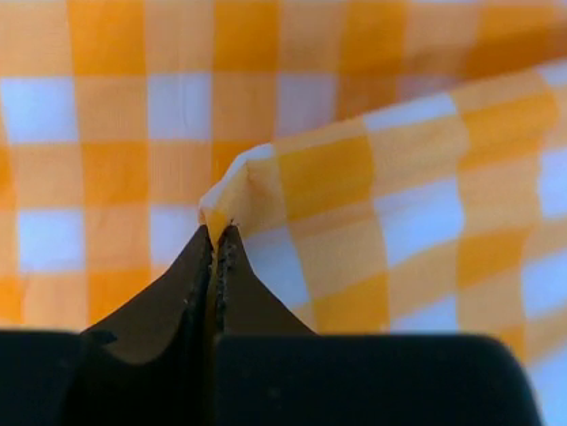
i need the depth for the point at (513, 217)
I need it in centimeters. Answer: 23.4 cm
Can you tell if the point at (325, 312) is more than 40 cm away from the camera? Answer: No
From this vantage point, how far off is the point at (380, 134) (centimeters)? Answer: 19.8 cm
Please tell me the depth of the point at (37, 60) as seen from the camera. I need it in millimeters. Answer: 183 mm
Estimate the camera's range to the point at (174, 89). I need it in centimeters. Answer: 19.2 cm
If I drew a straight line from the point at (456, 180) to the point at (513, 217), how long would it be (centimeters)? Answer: 3.4 cm
